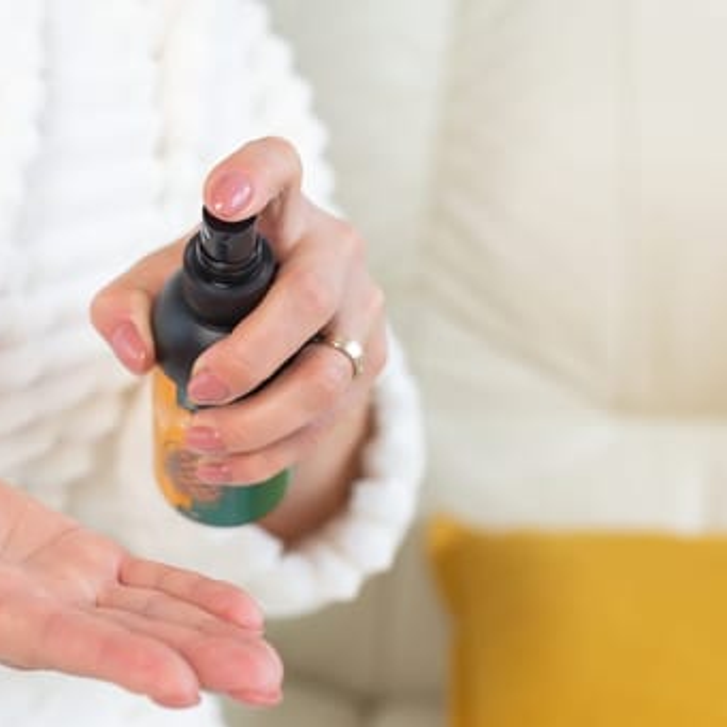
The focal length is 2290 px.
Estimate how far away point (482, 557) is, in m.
1.225
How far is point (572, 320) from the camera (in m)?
1.255
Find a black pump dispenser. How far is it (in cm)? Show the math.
Pixel: (184, 337)
Edges: (199, 521), (214, 216)
Size in the image = sqrt((214 - 199)^2 + (521 - 216)^2) = 305 px
True size: about 11.5 cm
Distance from the camera = focal length * true size / size in the image = 2290 * 11.5 / 305 = 86.3 cm
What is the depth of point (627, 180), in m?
1.200
